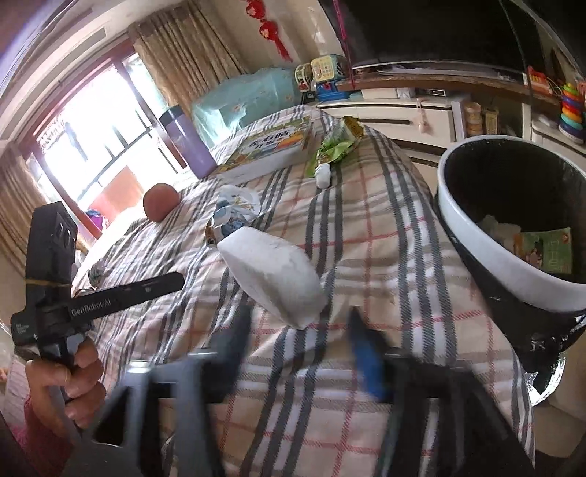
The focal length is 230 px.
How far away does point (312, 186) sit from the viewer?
0.830ft

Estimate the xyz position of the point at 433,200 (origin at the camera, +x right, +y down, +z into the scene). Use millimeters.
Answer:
(117, -45, 167)

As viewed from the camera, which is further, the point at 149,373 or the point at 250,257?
the point at 250,257

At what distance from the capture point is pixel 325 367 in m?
0.118

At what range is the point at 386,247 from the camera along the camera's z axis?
15.7cm

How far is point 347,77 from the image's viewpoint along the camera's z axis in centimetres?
113.4

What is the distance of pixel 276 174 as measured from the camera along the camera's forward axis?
323 mm

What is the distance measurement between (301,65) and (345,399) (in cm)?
189.4

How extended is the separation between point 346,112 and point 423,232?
1.382 meters

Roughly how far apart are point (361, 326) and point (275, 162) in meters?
0.291

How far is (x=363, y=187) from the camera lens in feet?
0.685

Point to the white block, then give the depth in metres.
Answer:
(271,272), 0.115 metres

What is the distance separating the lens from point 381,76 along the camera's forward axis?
0.912m

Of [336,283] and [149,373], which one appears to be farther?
[336,283]

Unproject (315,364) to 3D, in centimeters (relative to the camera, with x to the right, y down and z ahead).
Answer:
(1.1, 6.7, 12.3)

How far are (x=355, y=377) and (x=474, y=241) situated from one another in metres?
0.107

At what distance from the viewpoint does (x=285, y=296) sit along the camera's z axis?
0.117 metres

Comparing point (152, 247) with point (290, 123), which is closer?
point (152, 247)
